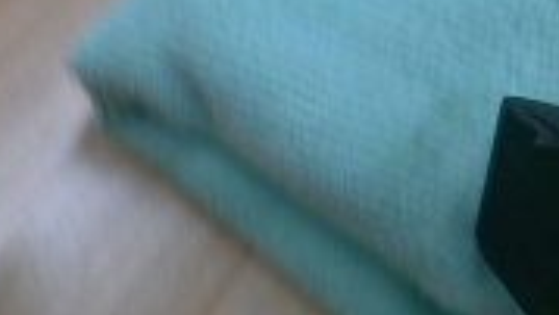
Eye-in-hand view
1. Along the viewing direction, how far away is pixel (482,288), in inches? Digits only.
4.0
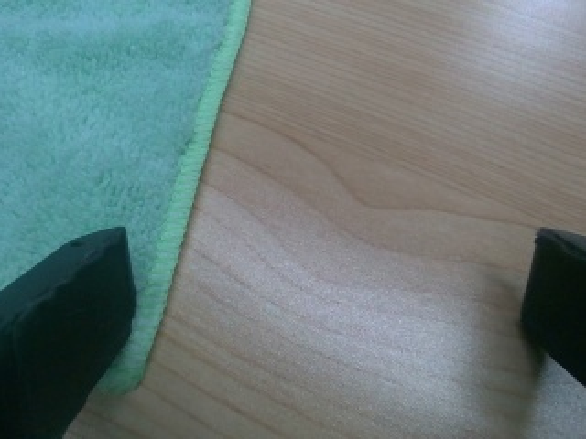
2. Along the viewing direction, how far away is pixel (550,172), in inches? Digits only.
4.5
